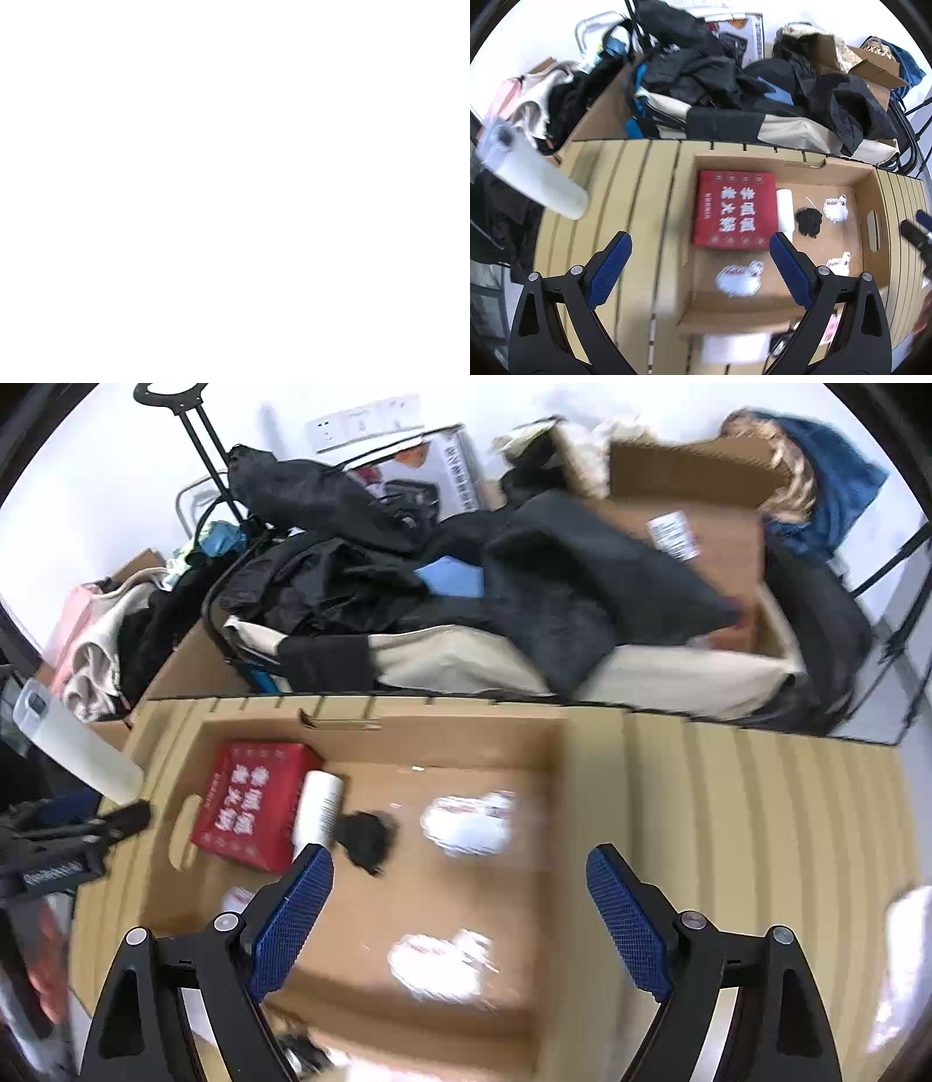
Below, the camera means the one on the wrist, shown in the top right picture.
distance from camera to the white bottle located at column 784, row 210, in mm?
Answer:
It's 222 millimeters away.
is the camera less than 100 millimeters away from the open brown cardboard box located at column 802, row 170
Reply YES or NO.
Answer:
NO
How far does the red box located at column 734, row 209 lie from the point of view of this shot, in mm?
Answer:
I'd estimate 222 millimeters.
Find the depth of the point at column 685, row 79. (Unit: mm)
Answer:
The depth is 360 millimeters.
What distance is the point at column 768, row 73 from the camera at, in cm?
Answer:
It's roughly 42.8 centimeters from the lens.
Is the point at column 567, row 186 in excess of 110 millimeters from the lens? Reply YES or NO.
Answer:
YES
